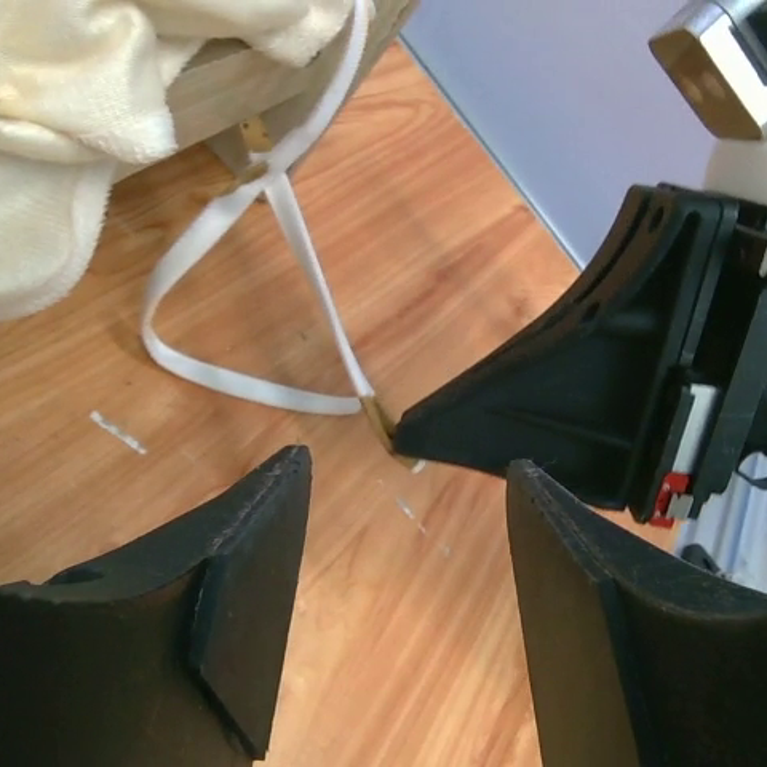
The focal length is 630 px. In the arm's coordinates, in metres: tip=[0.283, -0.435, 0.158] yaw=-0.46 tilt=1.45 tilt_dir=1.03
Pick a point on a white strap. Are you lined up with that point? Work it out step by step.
White strap: pixel (224, 211)
Where the gripper would land if lowered vertically: (206, 584)
Error right in the picture: about -0.041 m, ignoring height (the point only appears right of the landing spot because of the viewpoint)
Error up in the picture: about 0.128 m
Picture right, in the arm's axes = (cos(yaw), sin(yaw)) = (cos(-0.46), sin(-0.46)) = (0.896, -0.444)
Picture up, in the arm's axes = (-sin(yaw), cos(yaw)) = (0.444, 0.896)
Move = error right * picture right + error up * picture up = -0.041 * (0.896, -0.444) + 0.128 * (0.444, 0.896) = (0.020, 0.133) m
Target = tip + move = (0.283, -0.435) + (0.020, 0.133) = (0.303, -0.302) m
Distance to move = sqrt(0.020^2 + 0.133^2) = 0.134 m
Lined up (within 0.02 m)? 0.134 >= 0.02, so no
